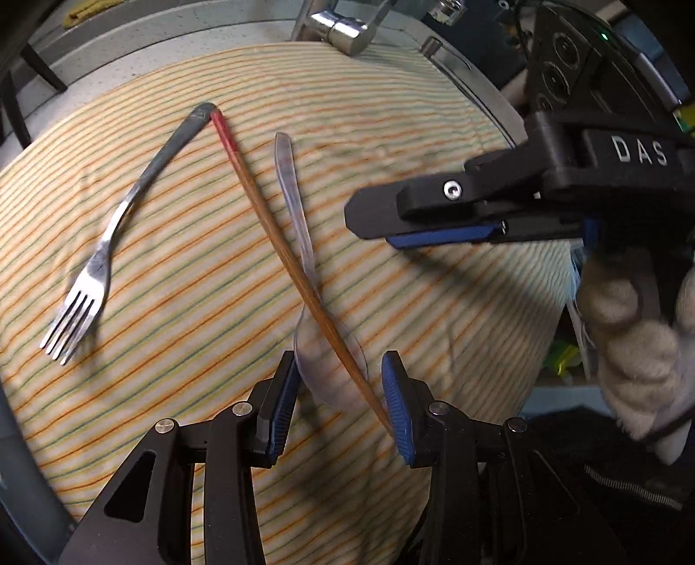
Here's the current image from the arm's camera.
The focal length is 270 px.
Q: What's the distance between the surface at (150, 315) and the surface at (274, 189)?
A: 9.3 cm
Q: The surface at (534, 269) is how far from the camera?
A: 21.4 cm
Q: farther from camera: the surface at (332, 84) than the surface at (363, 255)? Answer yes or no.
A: yes
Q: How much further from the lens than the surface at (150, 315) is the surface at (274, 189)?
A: 3.6 cm
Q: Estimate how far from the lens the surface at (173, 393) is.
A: 9.7 cm
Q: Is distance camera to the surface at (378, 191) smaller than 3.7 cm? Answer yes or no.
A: no
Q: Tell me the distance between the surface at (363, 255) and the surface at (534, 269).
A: 19.1 cm
